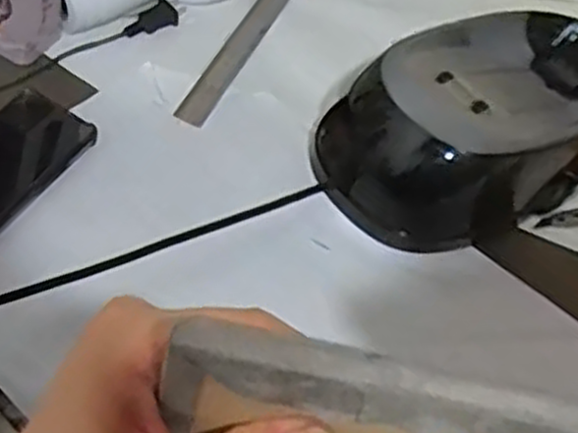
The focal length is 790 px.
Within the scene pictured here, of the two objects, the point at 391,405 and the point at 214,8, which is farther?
the point at 214,8

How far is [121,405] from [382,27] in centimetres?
60.1

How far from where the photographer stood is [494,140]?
2.010 feet

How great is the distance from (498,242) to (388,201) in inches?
3.75

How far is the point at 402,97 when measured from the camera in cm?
60.8

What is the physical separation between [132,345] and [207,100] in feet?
1.504

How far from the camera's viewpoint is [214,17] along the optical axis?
74.0 centimetres

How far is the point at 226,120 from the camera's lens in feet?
2.220

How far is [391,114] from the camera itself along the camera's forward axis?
647 mm

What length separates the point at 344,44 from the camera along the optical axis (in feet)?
2.468

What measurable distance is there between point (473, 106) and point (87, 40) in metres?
0.330

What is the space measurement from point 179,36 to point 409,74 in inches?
8.78

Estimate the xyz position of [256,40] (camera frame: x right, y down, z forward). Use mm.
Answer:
(-32, -165, 733)

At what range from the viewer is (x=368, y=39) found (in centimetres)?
76.1

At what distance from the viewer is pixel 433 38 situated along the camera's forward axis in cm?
67.7

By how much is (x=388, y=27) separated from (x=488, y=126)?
0.204m

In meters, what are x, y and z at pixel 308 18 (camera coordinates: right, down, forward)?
(0.016, -0.191, 0.760)

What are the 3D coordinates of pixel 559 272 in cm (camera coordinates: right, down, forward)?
(20.1, 4.0, 67.4)

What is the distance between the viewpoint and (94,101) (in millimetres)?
647
